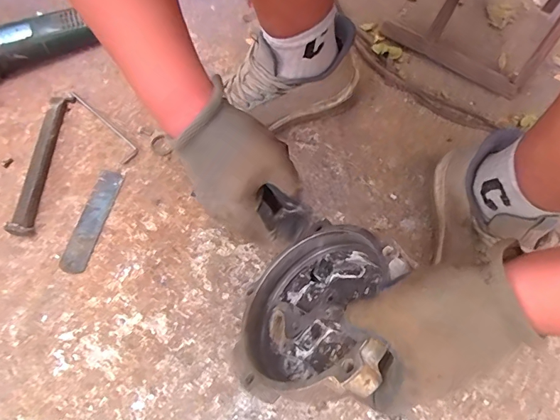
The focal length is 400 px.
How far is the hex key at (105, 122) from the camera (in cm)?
62.8
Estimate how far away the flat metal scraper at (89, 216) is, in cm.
56.7
